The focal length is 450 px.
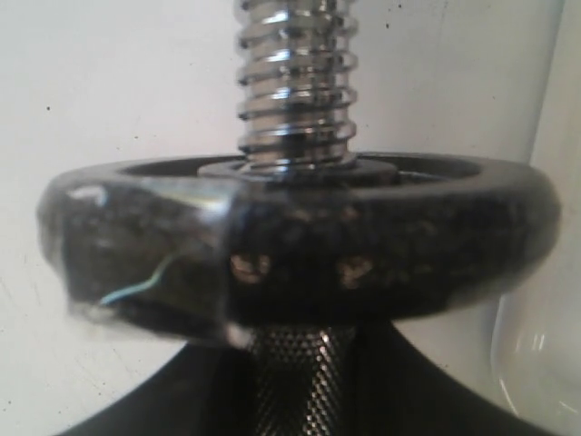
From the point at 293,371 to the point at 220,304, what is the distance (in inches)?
0.74

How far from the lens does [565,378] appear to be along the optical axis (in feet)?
0.482

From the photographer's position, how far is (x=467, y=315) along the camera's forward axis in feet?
0.497

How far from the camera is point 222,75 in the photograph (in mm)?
165

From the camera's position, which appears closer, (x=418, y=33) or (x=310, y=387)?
(x=310, y=387)

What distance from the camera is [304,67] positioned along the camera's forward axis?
0.087 metres

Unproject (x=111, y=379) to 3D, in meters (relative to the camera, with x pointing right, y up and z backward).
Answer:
(-0.071, -0.073, -0.181)

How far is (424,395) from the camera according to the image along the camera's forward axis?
0.225 ft

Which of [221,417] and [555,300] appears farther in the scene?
[555,300]

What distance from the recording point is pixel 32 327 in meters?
0.190

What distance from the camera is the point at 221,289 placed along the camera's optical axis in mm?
80

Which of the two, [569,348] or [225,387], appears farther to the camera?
[569,348]

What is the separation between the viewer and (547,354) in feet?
0.479

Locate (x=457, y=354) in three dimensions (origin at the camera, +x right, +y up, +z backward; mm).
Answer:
(58, -54, -156)

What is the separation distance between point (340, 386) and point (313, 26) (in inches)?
2.69

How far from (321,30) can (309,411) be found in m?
0.072

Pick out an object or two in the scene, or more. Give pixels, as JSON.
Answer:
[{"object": "threads", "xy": [295, 82]}]

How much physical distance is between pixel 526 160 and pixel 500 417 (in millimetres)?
104
